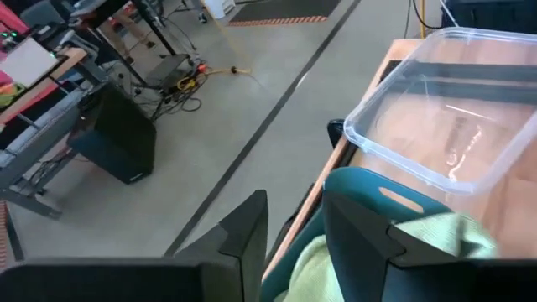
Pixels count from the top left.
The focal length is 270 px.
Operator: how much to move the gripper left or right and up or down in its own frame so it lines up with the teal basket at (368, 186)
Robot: 12.6 centimetres right, 11.8 centimetres down
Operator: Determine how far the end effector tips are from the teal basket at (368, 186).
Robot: around 30.1 centimetres
